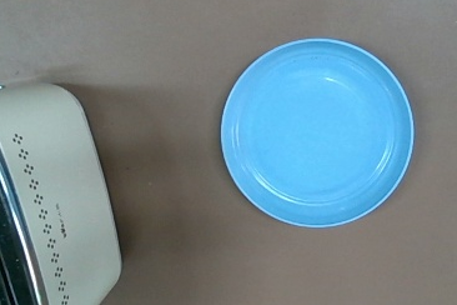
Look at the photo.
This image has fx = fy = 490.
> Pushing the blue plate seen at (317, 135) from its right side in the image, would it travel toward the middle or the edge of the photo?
the middle
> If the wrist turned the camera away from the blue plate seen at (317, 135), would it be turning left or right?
left
